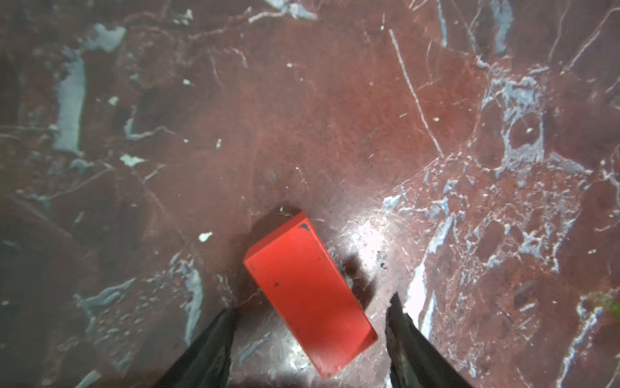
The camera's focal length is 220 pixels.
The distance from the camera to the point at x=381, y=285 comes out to 109 millimetres.
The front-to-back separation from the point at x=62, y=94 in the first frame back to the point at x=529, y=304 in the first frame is 43 millimetres.
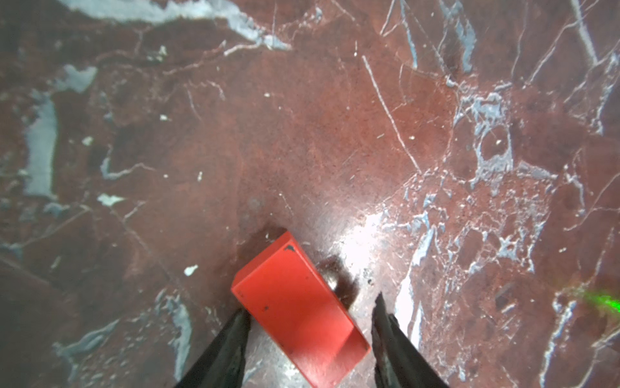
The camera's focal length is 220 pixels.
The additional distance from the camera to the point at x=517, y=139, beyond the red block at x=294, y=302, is 37 millimetres.
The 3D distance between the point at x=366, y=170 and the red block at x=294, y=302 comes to 65 millimetres.
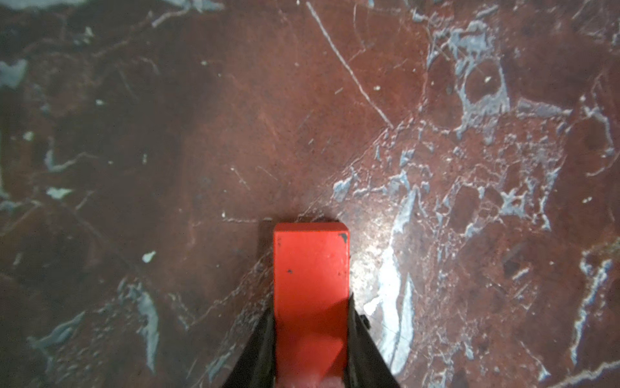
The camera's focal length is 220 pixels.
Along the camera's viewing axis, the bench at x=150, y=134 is 88 millimetres out.
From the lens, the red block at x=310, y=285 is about 82 millimetres away.
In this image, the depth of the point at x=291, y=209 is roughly 96 millimetres.
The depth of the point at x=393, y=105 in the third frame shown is 98 millimetres.
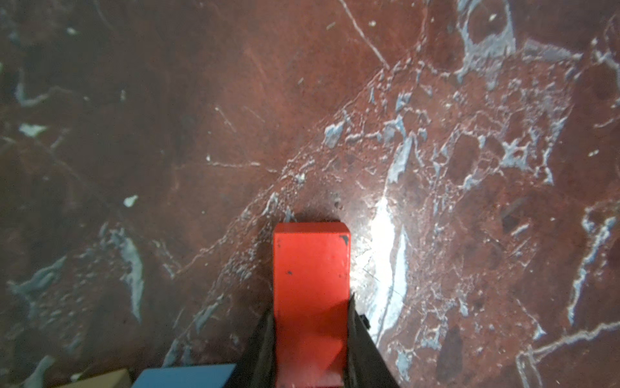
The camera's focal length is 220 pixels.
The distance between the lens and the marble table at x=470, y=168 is 102 millimetres.
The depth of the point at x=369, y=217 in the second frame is 109 millimetres.
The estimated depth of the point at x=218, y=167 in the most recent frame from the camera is 89 millimetres.
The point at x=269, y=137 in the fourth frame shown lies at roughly 90 millimetres from the camera.
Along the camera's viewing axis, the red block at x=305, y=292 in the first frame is 88 millimetres out.
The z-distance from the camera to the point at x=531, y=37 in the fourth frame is 98 millimetres.
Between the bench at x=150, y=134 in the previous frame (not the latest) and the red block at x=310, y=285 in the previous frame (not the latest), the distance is 85 millimetres.
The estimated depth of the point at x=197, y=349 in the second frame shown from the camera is 96 millimetres.
